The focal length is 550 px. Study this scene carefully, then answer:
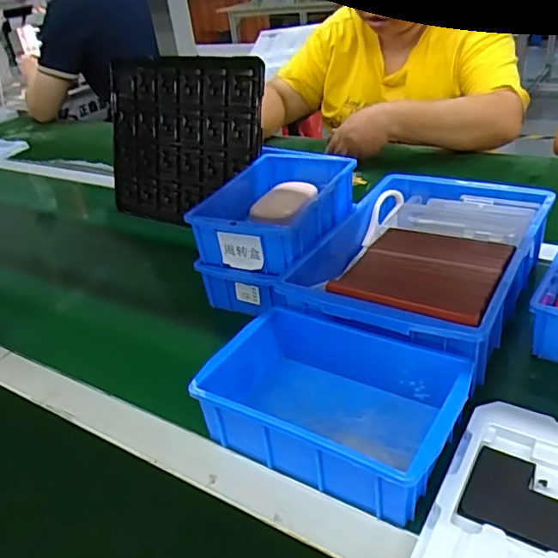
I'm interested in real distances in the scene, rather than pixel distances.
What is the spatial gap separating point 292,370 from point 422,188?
33.3 cm

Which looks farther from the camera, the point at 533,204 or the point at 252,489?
the point at 533,204

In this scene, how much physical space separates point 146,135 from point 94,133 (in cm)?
88.3

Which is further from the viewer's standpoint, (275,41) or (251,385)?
(275,41)

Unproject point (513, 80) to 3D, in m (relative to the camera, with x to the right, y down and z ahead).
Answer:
(0.444, -0.376, 1.040)

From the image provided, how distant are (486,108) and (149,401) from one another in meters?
0.740

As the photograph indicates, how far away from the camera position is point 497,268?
1.755 feet

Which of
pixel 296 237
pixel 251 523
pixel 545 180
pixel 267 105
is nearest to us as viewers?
pixel 251 523

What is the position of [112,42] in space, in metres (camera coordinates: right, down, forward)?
(-0.517, -0.732, 1.701)

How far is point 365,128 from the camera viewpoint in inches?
38.56

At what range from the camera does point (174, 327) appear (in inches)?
37.19

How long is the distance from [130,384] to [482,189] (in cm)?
53.9

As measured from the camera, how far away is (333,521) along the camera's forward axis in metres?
0.414

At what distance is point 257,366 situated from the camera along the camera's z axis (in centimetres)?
53.8

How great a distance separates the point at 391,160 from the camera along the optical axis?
3.279 ft

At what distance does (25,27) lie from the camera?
7.745ft

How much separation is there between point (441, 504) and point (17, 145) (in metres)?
1.489

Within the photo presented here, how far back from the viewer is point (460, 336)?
0.460 meters

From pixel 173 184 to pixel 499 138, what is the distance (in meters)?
0.579

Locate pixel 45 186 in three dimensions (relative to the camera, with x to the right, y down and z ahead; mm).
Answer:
(-874, -346, 2061)

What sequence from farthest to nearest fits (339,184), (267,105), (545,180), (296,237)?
(267,105) → (545,180) → (339,184) → (296,237)

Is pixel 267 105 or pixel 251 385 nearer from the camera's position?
pixel 251 385

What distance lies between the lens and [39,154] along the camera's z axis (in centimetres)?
155.8
